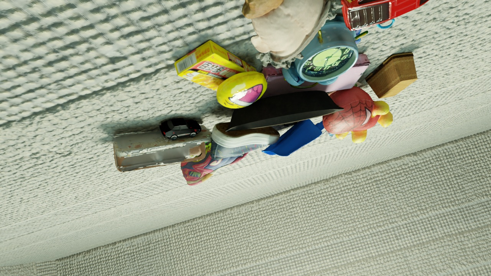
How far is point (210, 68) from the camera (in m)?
0.593
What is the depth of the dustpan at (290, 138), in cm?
99.7
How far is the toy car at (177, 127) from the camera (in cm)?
78.5
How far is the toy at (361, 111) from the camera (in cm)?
85.7
